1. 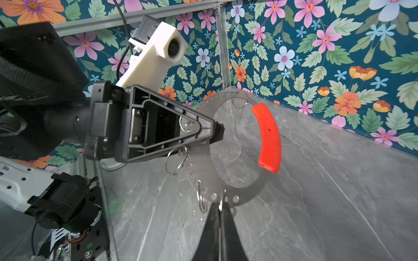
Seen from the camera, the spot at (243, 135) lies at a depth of 21.8 inches.
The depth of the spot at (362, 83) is 17.6 inches.
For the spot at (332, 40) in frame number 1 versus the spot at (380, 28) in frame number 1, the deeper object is the spot at (332, 40) in frame number 1.
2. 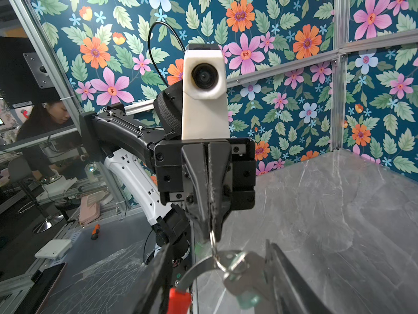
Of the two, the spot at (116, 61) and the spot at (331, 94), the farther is the spot at (331, 94).
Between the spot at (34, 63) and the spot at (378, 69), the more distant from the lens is the spot at (34, 63).
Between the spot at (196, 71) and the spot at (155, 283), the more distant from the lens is the spot at (196, 71).
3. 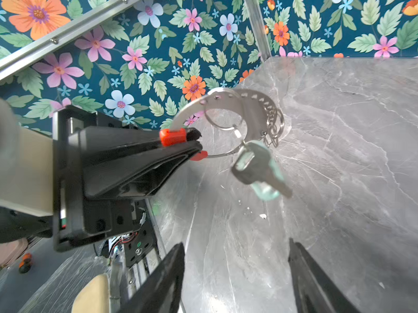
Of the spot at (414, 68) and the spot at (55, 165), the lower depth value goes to the spot at (55, 165).
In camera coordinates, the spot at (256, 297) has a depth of 10.0 inches.
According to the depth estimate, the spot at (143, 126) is 28.6 inches from the camera.
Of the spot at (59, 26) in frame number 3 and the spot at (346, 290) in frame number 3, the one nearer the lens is the spot at (346, 290) in frame number 3.
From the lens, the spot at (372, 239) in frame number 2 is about 16.3 inches away.
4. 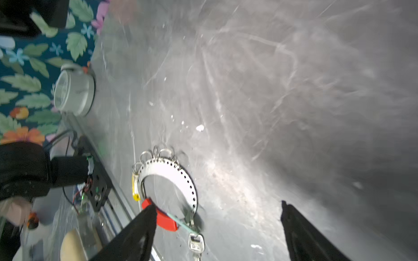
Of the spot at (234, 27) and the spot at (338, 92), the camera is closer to the spot at (338, 92).
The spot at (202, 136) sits 8.5 inches from the camera.
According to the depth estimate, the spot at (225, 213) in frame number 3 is 14.5 inches from the camera.
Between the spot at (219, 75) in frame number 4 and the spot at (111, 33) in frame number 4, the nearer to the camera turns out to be the spot at (219, 75) in frame number 4.
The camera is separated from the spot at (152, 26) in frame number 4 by 12.3 inches.
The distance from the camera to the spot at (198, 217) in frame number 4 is 8.2 inches.
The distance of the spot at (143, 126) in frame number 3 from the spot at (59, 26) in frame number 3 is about 12.8 inches.
